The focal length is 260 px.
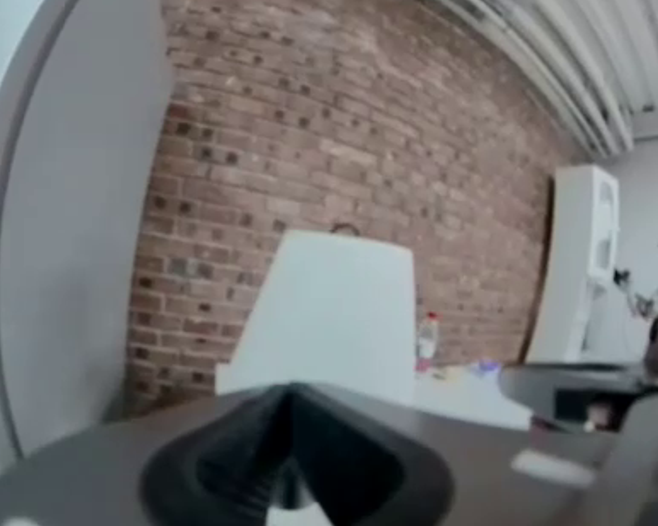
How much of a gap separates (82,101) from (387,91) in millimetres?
962

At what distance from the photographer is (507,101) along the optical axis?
46.58 inches

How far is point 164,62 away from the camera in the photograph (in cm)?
40.3

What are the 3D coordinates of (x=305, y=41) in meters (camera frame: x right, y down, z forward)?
(-0.052, -0.760, 0.712)

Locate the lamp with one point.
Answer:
(329, 314)

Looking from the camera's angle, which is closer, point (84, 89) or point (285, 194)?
point (84, 89)

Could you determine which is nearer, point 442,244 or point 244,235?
point 244,235

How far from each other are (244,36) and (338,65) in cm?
33.3

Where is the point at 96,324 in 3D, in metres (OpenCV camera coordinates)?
(-0.421, 0.119, 0.351)

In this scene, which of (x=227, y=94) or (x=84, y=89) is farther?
(x=227, y=94)

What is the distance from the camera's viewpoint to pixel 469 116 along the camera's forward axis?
105.3 centimetres

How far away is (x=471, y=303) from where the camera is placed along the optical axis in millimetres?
1169

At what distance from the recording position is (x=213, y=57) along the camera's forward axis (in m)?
0.603

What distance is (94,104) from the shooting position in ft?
0.696

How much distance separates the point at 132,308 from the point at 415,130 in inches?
45.59

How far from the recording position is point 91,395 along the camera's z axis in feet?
1.080

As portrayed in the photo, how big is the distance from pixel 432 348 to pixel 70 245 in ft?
2.938

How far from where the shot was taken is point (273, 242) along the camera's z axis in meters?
0.755
